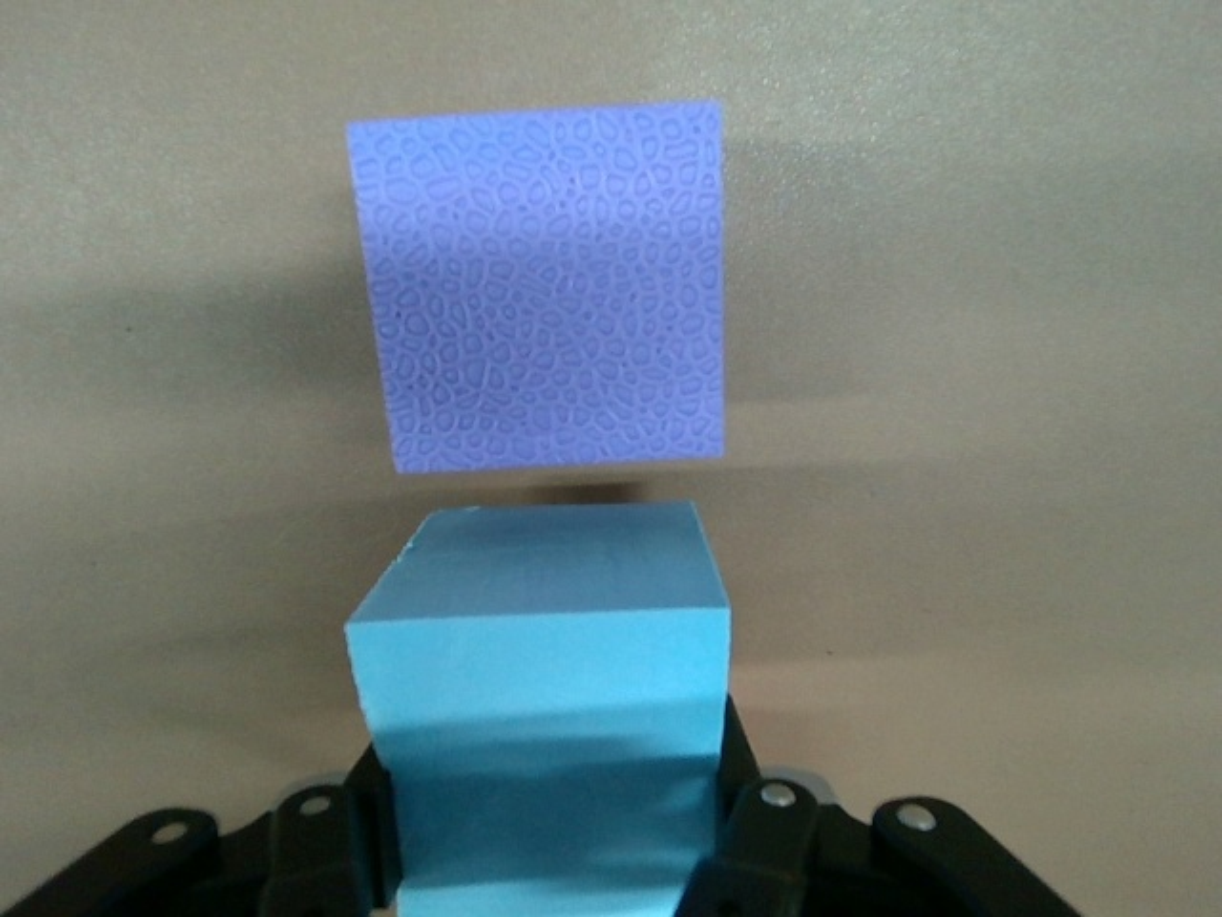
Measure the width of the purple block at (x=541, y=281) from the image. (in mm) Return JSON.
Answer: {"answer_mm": 59}
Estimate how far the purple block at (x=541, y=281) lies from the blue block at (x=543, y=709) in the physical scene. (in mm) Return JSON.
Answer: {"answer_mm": 71}
